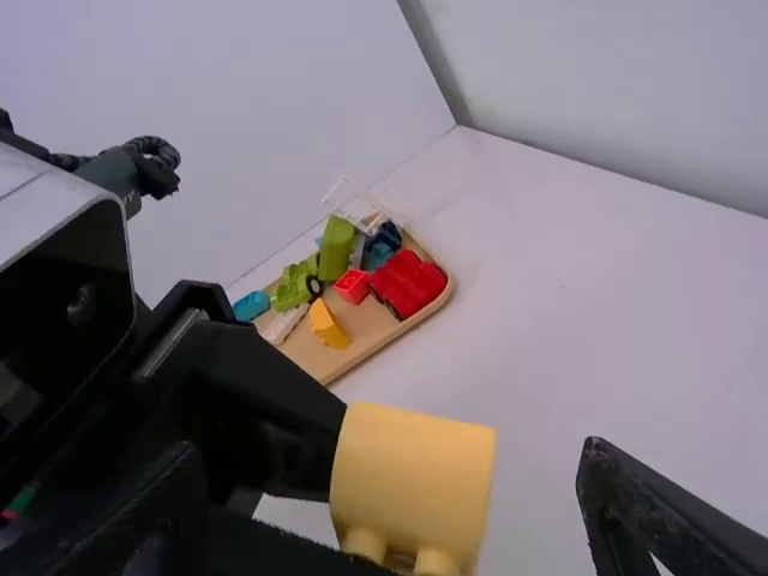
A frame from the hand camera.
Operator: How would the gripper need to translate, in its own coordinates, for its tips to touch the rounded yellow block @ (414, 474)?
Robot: right 0.2 inches; down 0.1 inches; back 0.0 inches
